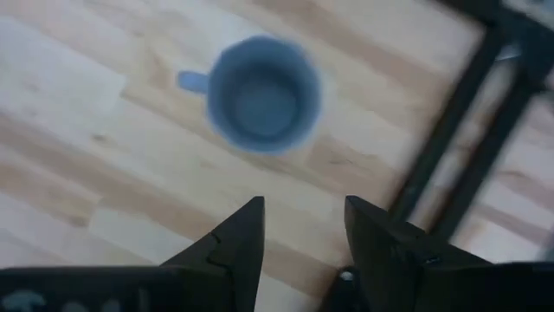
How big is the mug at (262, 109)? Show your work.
True span: about 8.8 cm
Endpoints: (230, 46), (284, 150)
Span in pixels = sqrt((284 - 230)^2 + (150 - 46)^2) = 117 px
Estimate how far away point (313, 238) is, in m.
0.33
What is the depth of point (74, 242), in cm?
31.5
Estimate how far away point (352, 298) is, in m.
0.30
